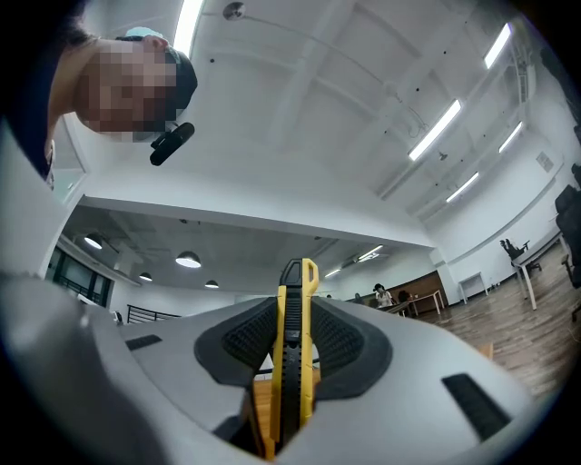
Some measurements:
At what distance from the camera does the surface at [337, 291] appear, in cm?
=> The surface at [337, 291] sits about 777.8 cm away.
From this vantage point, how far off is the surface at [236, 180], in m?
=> I'd estimate 1.695 m.
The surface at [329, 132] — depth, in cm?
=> Approximately 213.6 cm.
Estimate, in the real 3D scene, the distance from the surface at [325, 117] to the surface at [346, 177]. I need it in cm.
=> 140.2 cm or so.
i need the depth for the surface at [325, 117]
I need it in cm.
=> Somewhere near 192.4 cm.
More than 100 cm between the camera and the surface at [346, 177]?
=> Yep.
